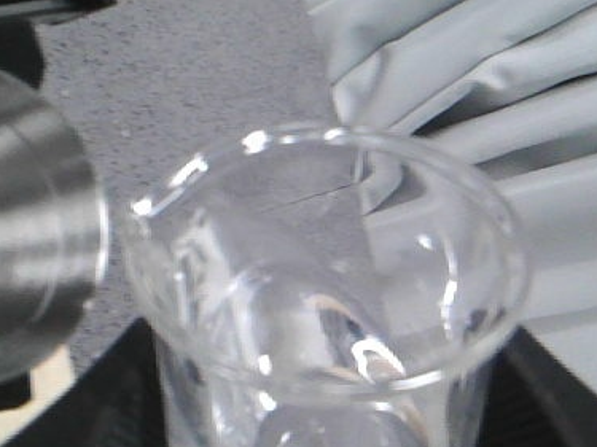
the depth at the surface at x=145, y=50 in centimetres? Digits only.
45.4
farther from camera: the surface at x=101, y=347 or the surface at x=456, y=110?
surface at x=456, y=110
From the camera, how far is the surface at x=282, y=325 in centimetres? Digits only.
12.2
Let me check the distance from the surface at x=59, y=48 to the surface at x=282, y=325. I need it in centimetres. Digits only.
32.0
How far is the surface at x=59, y=48 from me, looking through this camera in centimetres? Digits only.
39.9
